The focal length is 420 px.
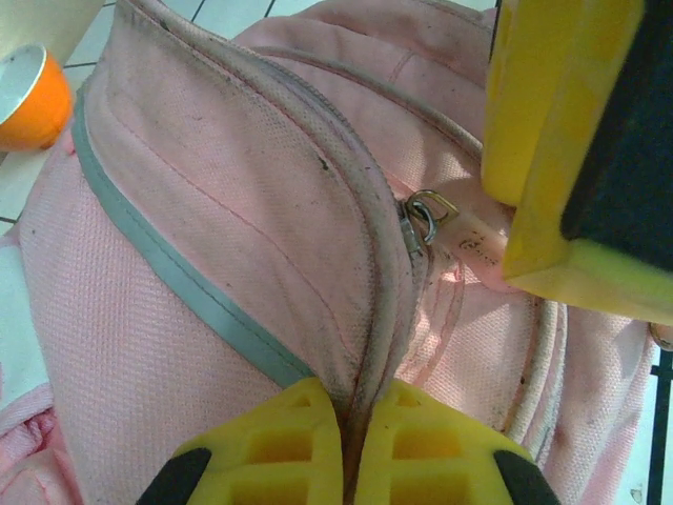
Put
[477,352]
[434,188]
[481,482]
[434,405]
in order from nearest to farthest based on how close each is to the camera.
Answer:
[481,482] → [434,405] → [477,352] → [434,188]

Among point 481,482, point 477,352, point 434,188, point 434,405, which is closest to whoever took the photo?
point 481,482

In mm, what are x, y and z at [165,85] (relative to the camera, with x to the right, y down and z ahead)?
(-46, -46, 113)

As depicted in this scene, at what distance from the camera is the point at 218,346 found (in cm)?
10.4

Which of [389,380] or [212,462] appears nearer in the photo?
[212,462]

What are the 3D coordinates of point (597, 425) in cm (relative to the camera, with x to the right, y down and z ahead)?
(6.4, 4.1, 10.0)

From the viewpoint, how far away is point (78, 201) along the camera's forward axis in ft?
0.43

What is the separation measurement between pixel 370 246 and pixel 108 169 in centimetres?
8.9

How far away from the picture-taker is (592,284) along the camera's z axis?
58mm

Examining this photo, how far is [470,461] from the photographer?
0.201ft

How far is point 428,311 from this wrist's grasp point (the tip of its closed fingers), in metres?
0.03

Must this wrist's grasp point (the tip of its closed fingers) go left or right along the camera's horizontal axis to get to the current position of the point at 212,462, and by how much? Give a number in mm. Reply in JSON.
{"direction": "left", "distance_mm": 19}

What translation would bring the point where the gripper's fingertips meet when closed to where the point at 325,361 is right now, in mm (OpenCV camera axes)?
(-3, -12, -6)

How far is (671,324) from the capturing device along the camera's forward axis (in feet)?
0.22

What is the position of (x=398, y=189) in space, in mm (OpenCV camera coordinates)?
(20, -20, 131)

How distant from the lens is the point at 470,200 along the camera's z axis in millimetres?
121

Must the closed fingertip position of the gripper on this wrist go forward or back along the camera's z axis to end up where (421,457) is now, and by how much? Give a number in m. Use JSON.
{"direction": "back", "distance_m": 0.022}

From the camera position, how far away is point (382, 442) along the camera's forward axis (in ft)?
0.22

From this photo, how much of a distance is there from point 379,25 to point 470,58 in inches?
1.91

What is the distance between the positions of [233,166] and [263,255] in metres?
0.02

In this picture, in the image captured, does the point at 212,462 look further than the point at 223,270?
No

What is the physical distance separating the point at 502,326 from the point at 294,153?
2.57 inches

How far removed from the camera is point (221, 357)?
4.08 inches

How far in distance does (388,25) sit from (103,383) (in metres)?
0.17

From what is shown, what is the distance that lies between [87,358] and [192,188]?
0.182 ft

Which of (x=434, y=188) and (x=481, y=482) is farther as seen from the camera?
(x=434, y=188)

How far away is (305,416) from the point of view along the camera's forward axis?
0.07 metres
